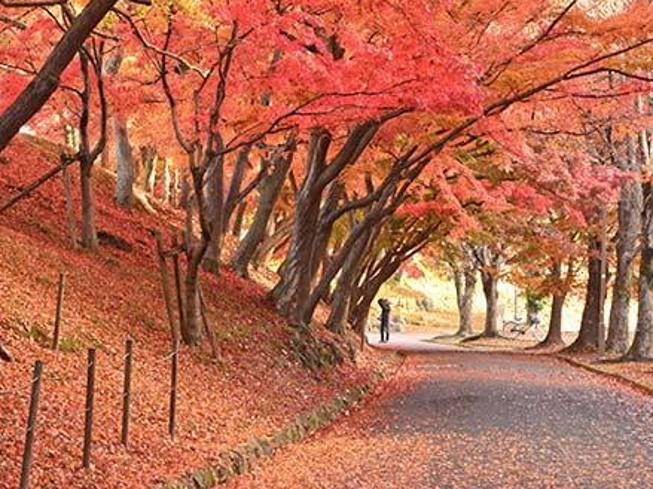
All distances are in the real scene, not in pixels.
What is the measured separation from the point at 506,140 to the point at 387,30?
328 inches

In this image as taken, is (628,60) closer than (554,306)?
Yes

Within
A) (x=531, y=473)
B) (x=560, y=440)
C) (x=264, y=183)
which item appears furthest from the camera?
(x=264, y=183)

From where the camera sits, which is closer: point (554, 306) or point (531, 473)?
point (531, 473)

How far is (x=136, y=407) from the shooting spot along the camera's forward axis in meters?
12.9

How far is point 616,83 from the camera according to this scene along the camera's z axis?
23.8 metres

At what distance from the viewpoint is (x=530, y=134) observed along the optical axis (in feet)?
92.8

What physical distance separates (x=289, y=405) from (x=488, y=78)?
6.48 meters

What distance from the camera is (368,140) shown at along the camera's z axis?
68.5 feet

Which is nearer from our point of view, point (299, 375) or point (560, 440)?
point (560, 440)

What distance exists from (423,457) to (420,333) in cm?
5828

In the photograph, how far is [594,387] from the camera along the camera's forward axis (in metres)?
23.8

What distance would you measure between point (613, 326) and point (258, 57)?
20.2 m

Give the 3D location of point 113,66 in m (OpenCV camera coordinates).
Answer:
(-4.67, -3.92, 25.41)

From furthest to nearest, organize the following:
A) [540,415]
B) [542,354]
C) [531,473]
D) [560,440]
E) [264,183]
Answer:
[542,354]
[264,183]
[540,415]
[560,440]
[531,473]

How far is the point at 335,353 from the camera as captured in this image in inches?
942

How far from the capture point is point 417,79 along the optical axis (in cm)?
1619

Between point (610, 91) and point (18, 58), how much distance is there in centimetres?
1084

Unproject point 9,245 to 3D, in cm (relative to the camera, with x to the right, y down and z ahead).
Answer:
(-495, 2, 1823)

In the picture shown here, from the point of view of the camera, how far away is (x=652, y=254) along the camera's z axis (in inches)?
1185

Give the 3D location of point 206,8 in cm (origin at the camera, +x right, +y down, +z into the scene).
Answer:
(-166, -325, 1588)

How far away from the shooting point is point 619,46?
64.8ft

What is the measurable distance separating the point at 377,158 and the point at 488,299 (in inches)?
1072
